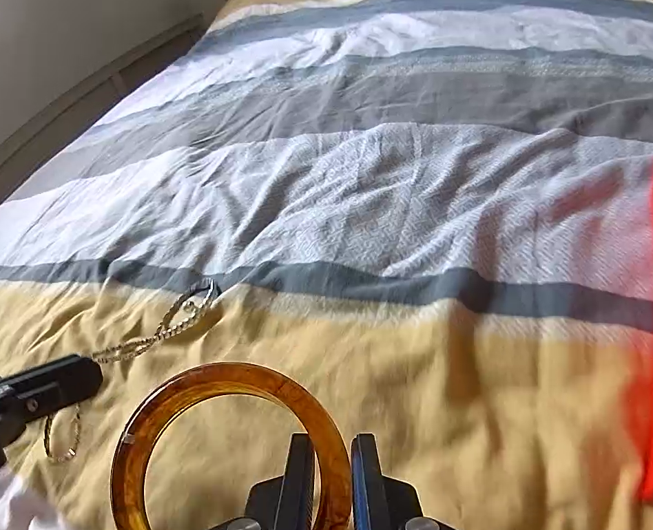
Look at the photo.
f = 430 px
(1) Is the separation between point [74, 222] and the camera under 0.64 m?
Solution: yes
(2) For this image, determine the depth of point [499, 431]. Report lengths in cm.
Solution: The distance from the camera to point [499, 431] is 16.0 cm.
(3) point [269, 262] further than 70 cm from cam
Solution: no
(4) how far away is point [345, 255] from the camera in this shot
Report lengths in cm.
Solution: Point [345, 255] lies at roughly 26.2 cm from the camera.
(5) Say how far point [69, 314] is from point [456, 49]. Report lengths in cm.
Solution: The straight-line distance between point [69, 314] and point [456, 49] is 56.5 cm.
